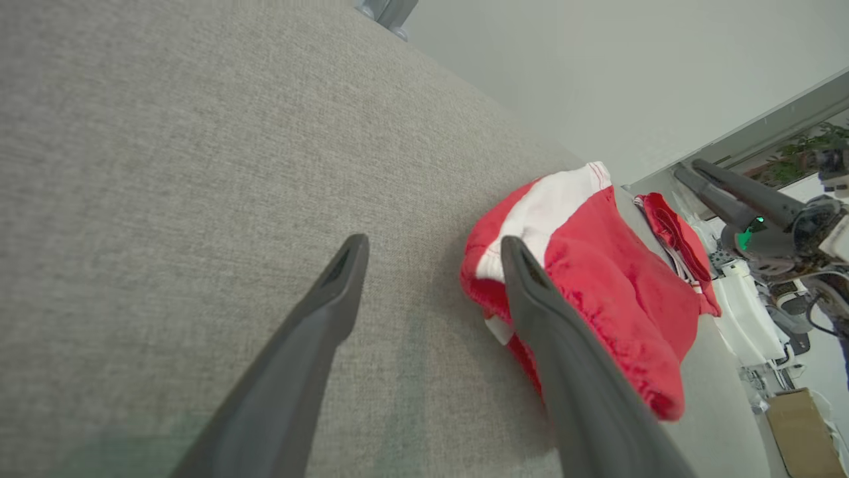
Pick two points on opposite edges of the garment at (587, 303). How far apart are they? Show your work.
Actual size ≈ 14.8 cm
Edges: (508, 195), (672, 420)
Size in the image = √((672 − 508)² + (420 − 195)²) = 278 px
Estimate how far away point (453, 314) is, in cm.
15.5
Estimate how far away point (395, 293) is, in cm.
14.0
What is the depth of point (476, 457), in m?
0.13
